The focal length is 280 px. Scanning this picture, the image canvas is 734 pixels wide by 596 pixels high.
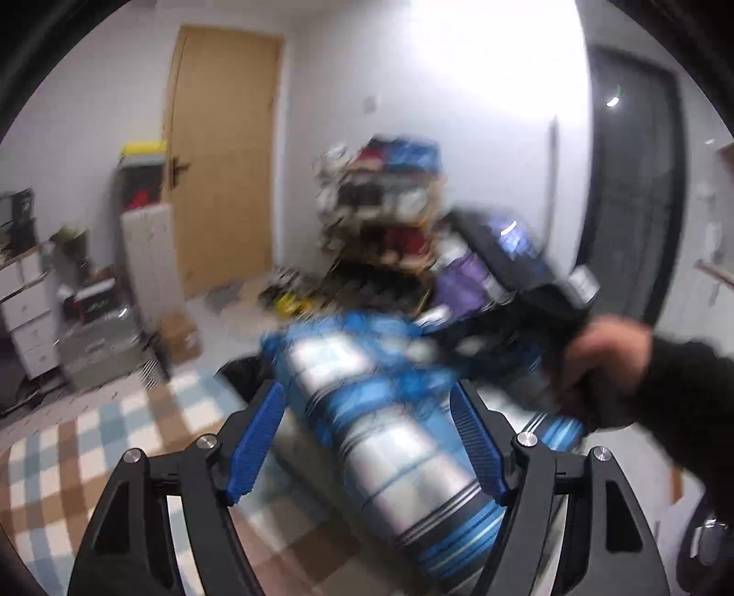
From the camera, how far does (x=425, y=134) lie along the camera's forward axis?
1.086m

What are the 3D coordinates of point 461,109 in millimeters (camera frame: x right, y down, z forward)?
(383, -892, 941)

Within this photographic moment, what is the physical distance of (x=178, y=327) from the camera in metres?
1.083

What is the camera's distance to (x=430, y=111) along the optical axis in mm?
1029

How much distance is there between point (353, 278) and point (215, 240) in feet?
3.647

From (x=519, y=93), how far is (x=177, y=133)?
6.274 ft

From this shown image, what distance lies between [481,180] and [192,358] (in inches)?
59.04

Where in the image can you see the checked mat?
(91, 440)

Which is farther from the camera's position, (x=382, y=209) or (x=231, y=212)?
(x=231, y=212)

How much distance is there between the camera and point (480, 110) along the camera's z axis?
891 mm

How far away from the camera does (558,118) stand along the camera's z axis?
71.0 cm

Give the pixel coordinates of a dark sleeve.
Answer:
(688, 394)

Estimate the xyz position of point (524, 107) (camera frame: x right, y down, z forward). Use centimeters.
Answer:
(60.4, -83.3, 77.4)

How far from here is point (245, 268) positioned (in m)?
1.975

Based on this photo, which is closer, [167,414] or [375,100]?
[167,414]

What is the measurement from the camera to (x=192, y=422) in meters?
0.357

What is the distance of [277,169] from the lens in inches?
72.49

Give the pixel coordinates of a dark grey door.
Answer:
[642, 193]

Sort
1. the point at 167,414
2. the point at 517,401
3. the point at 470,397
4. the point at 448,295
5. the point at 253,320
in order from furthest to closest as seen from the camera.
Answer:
the point at 253,320, the point at 448,295, the point at 167,414, the point at 517,401, the point at 470,397

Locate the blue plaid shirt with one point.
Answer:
(376, 431)

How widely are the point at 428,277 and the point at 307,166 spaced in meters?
1.199
